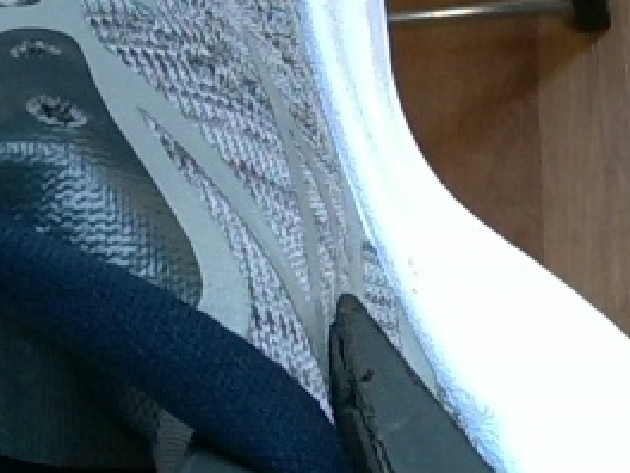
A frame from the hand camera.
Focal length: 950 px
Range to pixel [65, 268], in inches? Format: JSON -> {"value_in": 2.9}
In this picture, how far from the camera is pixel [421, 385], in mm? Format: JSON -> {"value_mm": 84}
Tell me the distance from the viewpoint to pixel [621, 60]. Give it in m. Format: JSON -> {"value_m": 0.547}
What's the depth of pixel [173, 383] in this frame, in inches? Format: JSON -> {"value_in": 2.9}
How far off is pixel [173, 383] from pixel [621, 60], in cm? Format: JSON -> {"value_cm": 52.1}
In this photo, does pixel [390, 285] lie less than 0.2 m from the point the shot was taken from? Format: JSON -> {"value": true}
